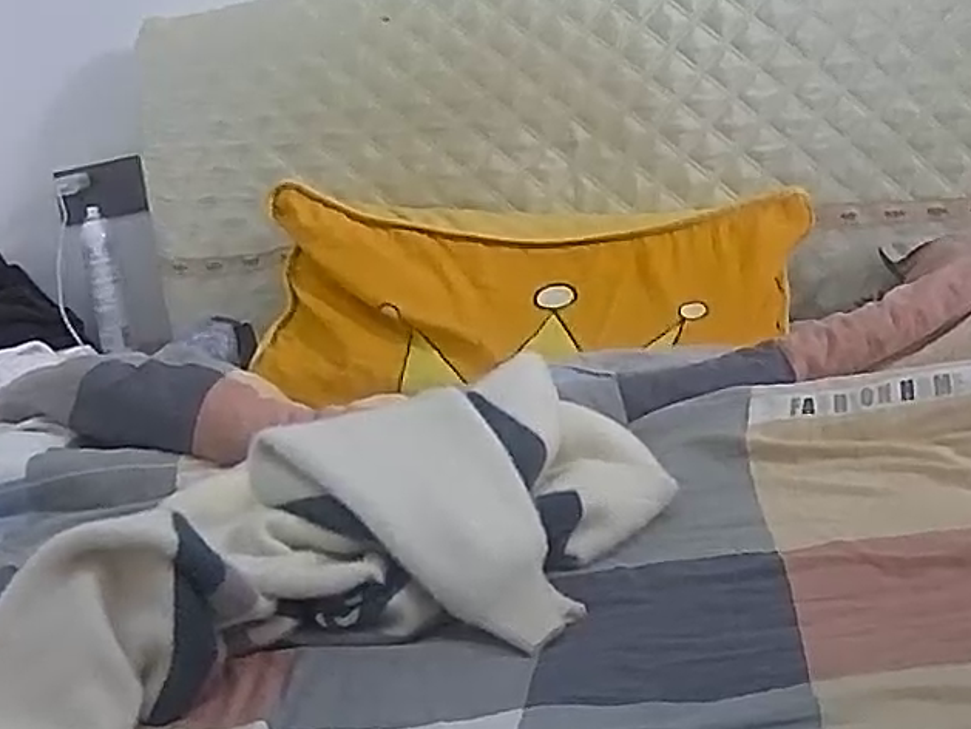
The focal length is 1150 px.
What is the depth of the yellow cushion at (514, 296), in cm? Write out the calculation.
Physical size ~ 59.5 cm
Edges: (287, 293), (787, 301)
Apparent size = sqrt((787 - 287)**2 + (301 - 293)**2) = 500 px
Distance from the camera = focal length * physical size / apparent size = 1150 * 59.5 / 500 = 136.8 cm
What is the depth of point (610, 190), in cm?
140.7
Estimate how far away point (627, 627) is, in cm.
74.1
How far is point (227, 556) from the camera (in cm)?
78.8
